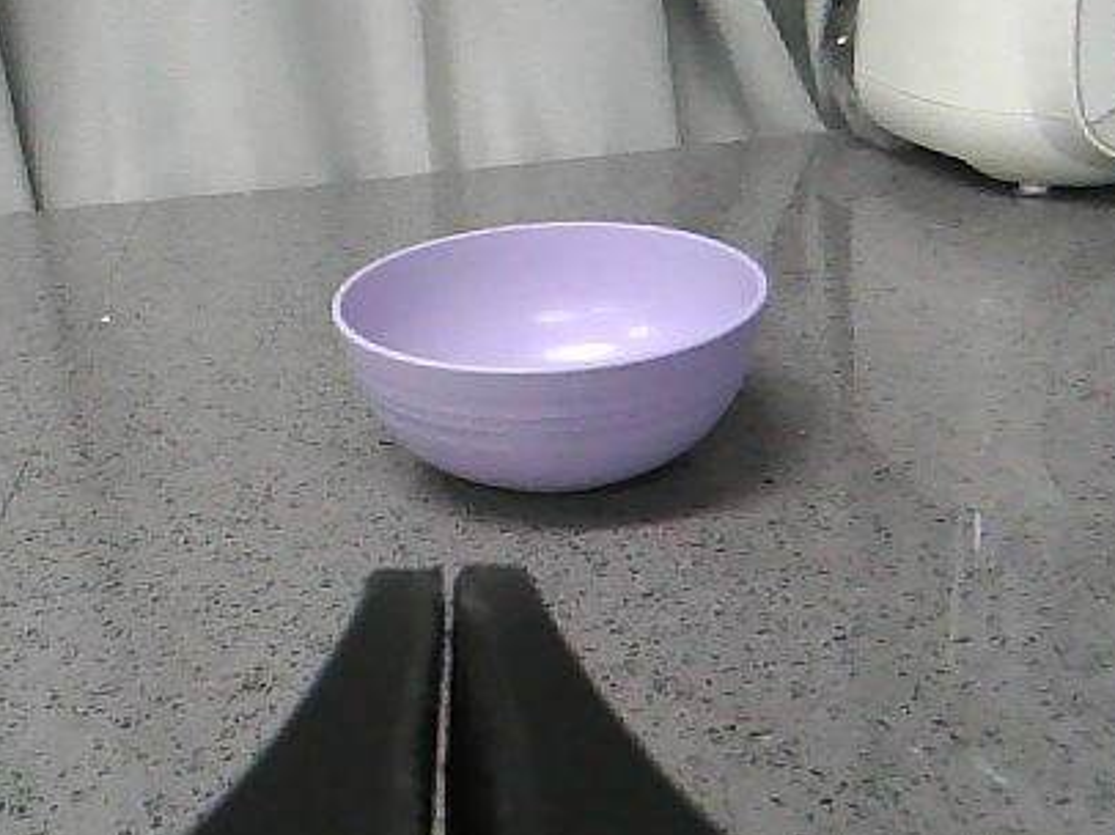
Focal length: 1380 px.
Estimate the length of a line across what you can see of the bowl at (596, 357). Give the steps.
Real size ≈ 11.7 cm
Edges: (347, 357), (751, 357)
Size in pixels = 751 - 347 = 404 px
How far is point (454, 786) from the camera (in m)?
0.106
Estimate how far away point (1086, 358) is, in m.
0.493
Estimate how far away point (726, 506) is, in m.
0.411
